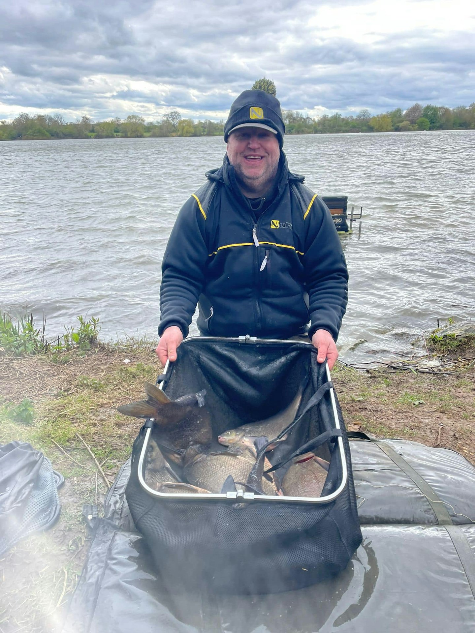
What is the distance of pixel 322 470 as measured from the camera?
6.86ft

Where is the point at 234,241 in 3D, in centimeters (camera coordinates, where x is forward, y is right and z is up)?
(285, -2, 45)

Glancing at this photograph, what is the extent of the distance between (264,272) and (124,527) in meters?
1.56

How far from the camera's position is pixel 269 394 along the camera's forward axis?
277 centimetres

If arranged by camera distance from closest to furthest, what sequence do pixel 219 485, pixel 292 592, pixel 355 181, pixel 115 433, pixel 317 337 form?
pixel 292 592 → pixel 219 485 → pixel 317 337 → pixel 115 433 → pixel 355 181

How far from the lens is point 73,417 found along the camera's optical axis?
3.32 m

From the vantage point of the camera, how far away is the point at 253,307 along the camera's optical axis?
288 centimetres

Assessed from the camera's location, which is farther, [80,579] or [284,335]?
[284,335]

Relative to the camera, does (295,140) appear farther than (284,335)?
Yes

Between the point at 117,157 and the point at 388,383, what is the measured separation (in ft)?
130

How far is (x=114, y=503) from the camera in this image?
91.7 inches

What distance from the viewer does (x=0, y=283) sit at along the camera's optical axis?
27.9 ft

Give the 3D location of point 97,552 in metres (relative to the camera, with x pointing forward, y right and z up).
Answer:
(2.00, -0.59, -0.99)

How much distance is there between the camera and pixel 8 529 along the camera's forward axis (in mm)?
2150

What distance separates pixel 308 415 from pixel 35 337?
3161mm

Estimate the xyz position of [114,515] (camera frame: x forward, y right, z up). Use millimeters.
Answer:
(2250, -584, -945)

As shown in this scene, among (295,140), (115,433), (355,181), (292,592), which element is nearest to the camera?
(292,592)

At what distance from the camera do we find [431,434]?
316 centimetres

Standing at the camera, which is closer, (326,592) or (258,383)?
(326,592)

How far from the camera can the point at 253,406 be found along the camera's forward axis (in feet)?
9.23

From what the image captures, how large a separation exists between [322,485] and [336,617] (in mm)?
501

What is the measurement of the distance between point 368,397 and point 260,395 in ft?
4.60

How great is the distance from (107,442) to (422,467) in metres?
1.87
